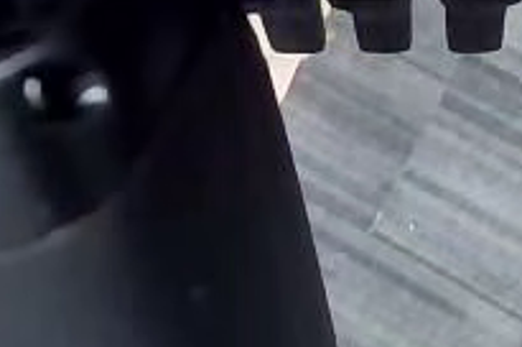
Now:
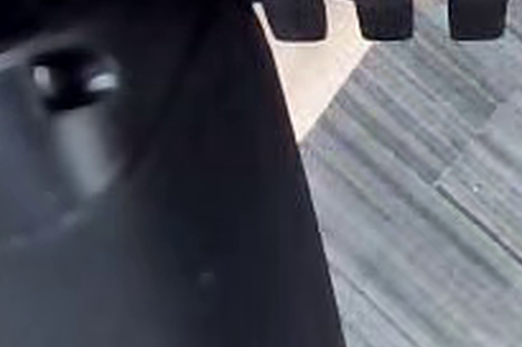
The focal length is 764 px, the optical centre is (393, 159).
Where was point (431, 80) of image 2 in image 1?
[346, 128]
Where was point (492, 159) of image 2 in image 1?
[423, 193]
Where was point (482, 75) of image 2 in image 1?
[394, 113]
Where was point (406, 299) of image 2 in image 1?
out of view
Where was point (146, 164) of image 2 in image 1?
on the gripper
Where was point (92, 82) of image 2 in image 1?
on the gripper
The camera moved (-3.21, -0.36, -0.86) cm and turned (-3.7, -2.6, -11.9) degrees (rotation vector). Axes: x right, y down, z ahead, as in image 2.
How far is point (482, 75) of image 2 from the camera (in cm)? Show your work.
In image 1: (394, 113)
Lens distortion: small
With the camera's turn undone = (394, 113) rotated by (3.7, 2.6, 11.9) degrees = (443, 68)
Parallax in x = 443 - 482 = -39 px
Pixels from centre = 443 - 393 = 50 px
Depth = (focal length × move right - pixels from centre × move ahead) / parallax = (764 × (-3.21) - 50 × (-0.86)) / (-39) = (-2452.44 - (-43)) / (-39) = -2409.44 / (-39) = 61.8 cm
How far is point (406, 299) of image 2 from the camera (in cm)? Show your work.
In image 1: out of view, so can't triangulate
Depth by eye ≈ 65.5 cm
